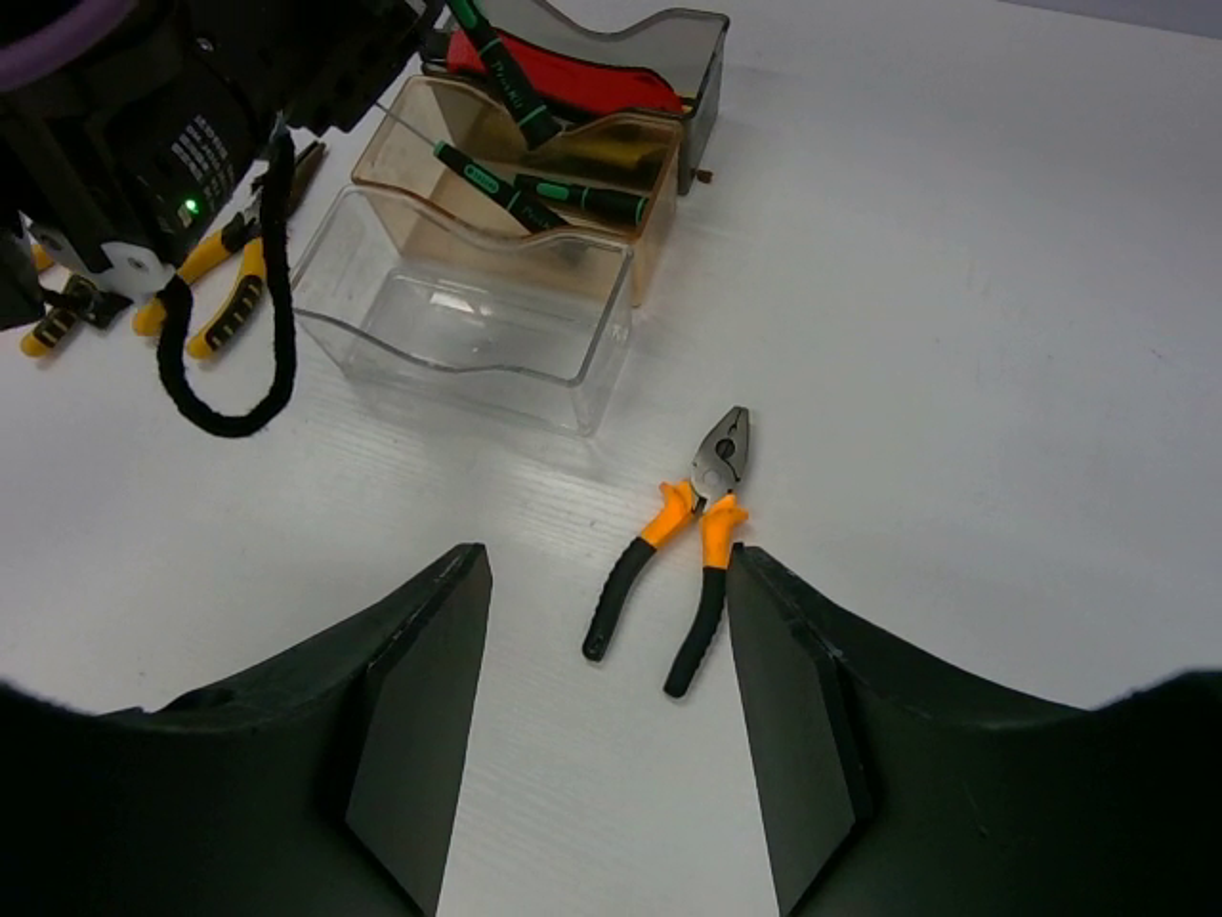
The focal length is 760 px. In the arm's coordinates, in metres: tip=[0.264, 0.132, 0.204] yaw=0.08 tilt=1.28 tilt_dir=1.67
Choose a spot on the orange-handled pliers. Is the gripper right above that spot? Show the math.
Orange-handled pliers: pixel (701, 497)
Where the gripper would land: (649, 688)
Offset right in the image ≈ 0.028 m
Offset up in the image ≈ 0.088 m
Image right, in the arm's axes = (cos(yaw), sin(yaw)) = (cos(0.08), sin(0.08)) = (0.997, 0.080)
Image up, in the arm's axes = (-sin(yaw), cos(yaw)) = (-0.080, 0.997)
Move = offset right × image right + offset up × image up = 0.028 × (0.997, 0.080) + 0.088 × (-0.080, 0.997) = (0.021, 0.090) m
New position = tip + move = (0.264, 0.132) + (0.021, 0.090) = (0.285, 0.222) m
Distance to move = √(0.021² + 0.090²) = 0.092 m
Lined up (within 0.02 m)? 0.092 ≥ 0.02, so no
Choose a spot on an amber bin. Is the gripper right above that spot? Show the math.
Amber bin: pixel (625, 151)
Where the gripper would land: (649, 688)
Offset right in the image ≈ -0.004 m
Offset up in the image ≈ 0.287 m
Image right, in the arm's axes = (cos(yaw), sin(yaw)) = (cos(0.08), sin(0.08)) = (0.997, 0.080)
Image up, in the arm's axes = (-sin(yaw), cos(yaw)) = (-0.080, 0.997)
Move = offset right × image right + offset up × image up = -0.004 × (0.997, 0.080) + 0.287 × (-0.080, 0.997) = (-0.027, 0.286) m
New position = tip + move = (0.264, 0.132) + (-0.027, 0.286) = (0.237, 0.418) m
Distance to move = √((-0.027)² + 0.286²) = 0.287 m
Lined up (within 0.02 m)? 0.287 ≥ 0.02, so no
